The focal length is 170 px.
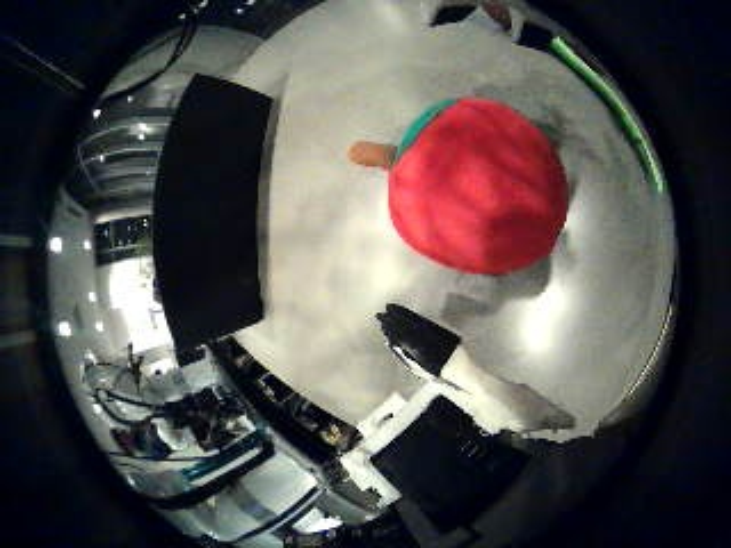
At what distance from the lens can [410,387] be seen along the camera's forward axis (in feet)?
0.441

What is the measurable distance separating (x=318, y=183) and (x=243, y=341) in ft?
1.265

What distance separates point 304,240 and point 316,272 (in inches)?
1.41

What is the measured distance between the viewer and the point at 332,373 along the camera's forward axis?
183 millimetres

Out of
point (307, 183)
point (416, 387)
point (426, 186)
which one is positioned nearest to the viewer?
point (426, 186)

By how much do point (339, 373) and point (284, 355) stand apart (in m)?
0.110

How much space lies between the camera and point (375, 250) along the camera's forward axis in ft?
0.437

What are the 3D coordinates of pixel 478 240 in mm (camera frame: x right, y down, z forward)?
(40, -10, 52)

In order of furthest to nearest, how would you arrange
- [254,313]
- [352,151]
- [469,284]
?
1. [254,313]
2. [469,284]
3. [352,151]

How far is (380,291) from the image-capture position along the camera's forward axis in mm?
137

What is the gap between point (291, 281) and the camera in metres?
0.193

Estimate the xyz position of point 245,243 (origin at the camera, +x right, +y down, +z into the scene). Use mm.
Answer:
(-160, -37, 205)

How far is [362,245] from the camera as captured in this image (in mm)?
138

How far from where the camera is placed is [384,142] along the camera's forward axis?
114 mm

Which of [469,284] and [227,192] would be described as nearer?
[469,284]

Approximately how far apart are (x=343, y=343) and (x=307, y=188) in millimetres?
163

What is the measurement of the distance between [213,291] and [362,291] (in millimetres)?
189

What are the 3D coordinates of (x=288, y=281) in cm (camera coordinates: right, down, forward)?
(-8.8, 1.4, 19.6)

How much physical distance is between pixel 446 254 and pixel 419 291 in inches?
2.45

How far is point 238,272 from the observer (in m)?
0.201

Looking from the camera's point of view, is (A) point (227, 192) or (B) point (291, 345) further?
(B) point (291, 345)

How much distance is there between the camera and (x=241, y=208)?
190 millimetres

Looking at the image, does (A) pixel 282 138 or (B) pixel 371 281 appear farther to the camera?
(A) pixel 282 138
